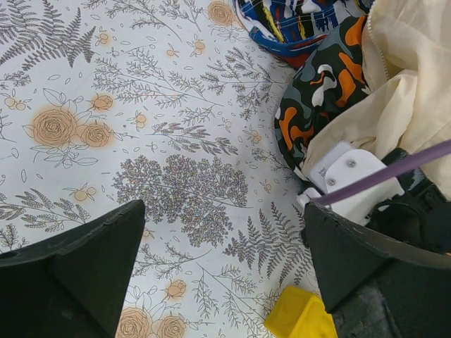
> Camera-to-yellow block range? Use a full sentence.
The distance from the camera to the yellow block is 275 mm.
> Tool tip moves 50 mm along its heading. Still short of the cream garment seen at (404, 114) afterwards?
Yes
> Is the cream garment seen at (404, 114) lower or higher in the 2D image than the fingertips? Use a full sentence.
In the 2D image, the cream garment seen at (404, 114) appears higher than the fingertips.
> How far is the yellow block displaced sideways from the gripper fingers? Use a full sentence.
Laterally, the yellow block lies away from the gripper tips by 74 mm right.
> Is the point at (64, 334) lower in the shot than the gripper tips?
Yes.
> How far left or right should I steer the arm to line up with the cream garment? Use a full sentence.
The TCP must translate sideways to align with the cream garment, by 144 mm right.
